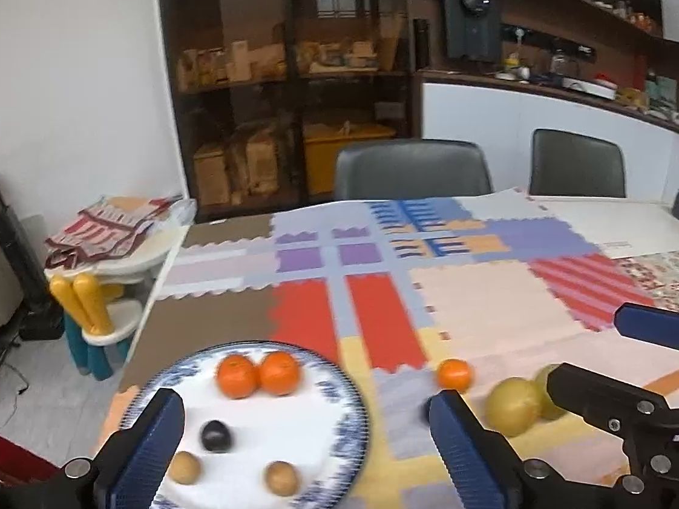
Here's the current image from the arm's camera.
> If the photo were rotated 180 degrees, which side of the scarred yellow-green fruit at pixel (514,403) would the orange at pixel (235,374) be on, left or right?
right
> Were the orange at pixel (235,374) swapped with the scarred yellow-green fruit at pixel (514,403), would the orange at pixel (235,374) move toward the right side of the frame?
yes
